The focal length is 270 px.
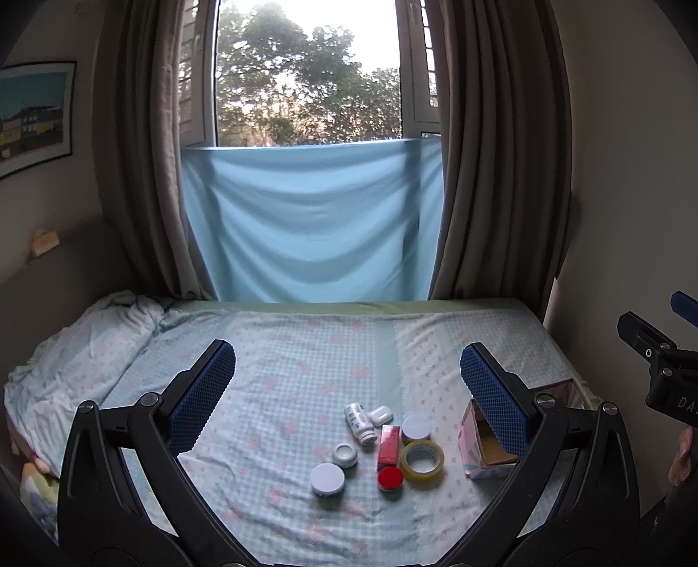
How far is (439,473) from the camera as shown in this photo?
0.437 m

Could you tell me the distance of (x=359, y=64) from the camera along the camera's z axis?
90.5cm

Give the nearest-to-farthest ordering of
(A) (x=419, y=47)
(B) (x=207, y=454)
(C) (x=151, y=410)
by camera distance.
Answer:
(C) (x=151, y=410), (B) (x=207, y=454), (A) (x=419, y=47)

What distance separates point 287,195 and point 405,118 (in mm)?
601

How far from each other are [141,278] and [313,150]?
106.2 centimetres

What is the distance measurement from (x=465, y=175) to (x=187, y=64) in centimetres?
136.6

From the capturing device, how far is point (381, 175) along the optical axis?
42.21 inches

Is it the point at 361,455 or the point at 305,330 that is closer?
the point at 361,455

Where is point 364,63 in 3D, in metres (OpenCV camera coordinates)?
(0.064, -0.871, 0.901)

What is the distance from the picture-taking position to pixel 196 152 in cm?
103.4

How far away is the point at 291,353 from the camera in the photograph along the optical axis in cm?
81.5

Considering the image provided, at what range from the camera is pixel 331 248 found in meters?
1.216

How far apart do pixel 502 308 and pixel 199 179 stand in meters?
1.452

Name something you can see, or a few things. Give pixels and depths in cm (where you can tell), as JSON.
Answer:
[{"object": "blue cloth", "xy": [310, 227], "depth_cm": 117.9}, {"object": "bed", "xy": [305, 349], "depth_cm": 83.0}, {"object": "white pill bottle", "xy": [359, 421], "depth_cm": 54.6}, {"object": "small glass jar", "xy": [344, 454]}, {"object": "red box", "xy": [388, 445], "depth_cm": 48.9}, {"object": "crumpled blanket", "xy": [87, 340]}]

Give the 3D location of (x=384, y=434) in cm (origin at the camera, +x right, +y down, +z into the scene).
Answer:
(8.0, 37.5, 51.7)

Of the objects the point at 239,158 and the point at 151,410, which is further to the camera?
the point at 239,158

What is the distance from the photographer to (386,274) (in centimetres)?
126.1

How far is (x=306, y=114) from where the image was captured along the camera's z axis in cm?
101.0
